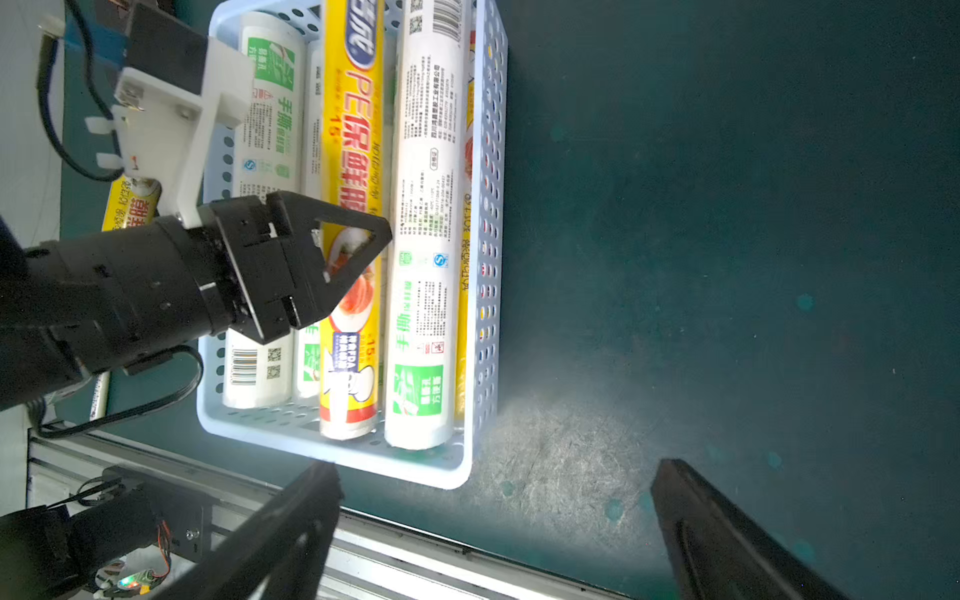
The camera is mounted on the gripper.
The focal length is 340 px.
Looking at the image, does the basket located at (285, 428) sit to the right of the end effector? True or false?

False

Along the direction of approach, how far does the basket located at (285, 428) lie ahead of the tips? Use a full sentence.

Along where the gripper points, the separation between its tips and the basket located at (285, 428) is 13.1 cm.

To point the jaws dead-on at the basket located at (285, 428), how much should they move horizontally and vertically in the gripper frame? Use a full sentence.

To center the basket located at (285, 428) on the tool axis, the gripper moves 16.2 cm left and 12.1 cm down.

